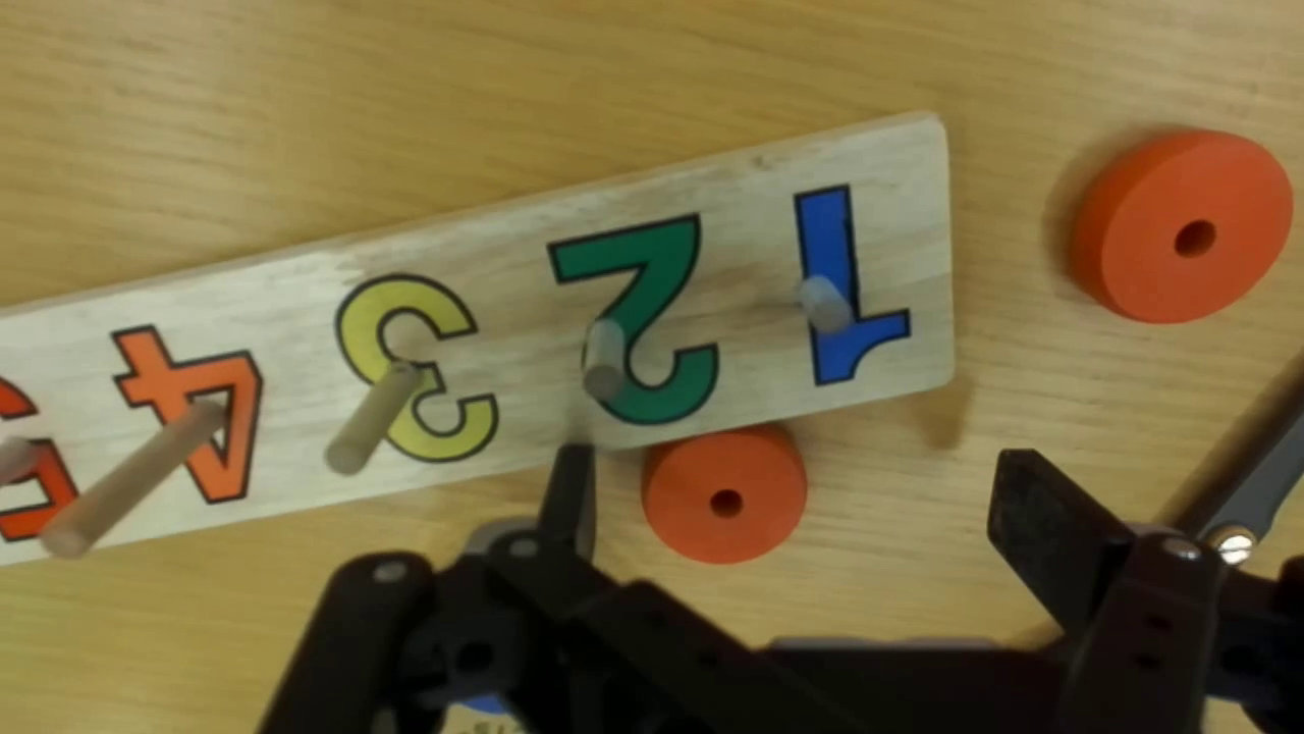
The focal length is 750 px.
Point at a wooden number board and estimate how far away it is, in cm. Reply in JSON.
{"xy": [672, 251], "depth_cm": 14.0}
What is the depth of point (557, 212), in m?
0.137
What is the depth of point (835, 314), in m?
0.137
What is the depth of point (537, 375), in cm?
15.2
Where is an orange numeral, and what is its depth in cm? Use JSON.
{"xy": [165, 383], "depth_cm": 15.0}
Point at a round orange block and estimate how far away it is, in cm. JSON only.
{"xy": [721, 477], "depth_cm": 16.0}
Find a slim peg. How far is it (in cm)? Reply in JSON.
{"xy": [97, 511], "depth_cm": 12.0}
